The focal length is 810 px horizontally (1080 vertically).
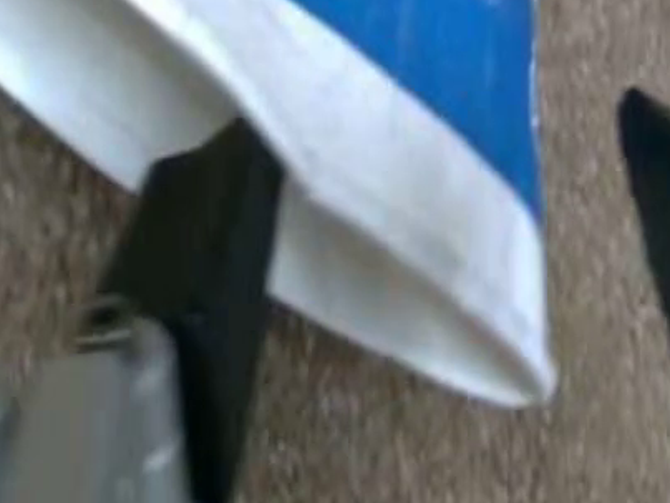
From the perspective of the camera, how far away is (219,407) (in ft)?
0.29

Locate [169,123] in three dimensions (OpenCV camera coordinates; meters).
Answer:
(-0.025, -0.015, 0.123)

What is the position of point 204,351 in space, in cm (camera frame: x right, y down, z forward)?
(-1.3, 0.8, 8.5)

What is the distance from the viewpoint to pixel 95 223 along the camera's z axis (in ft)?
0.41

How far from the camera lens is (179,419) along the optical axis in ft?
0.28

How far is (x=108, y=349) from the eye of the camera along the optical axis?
8.1 cm

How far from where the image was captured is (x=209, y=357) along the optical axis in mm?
86

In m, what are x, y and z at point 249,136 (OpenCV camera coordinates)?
(-0.011, -0.012, 0.107)

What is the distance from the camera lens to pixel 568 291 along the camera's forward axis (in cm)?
17.0

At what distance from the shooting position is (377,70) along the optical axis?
0.12 meters

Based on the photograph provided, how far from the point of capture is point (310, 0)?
122 millimetres

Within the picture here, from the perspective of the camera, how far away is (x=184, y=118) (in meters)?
0.12
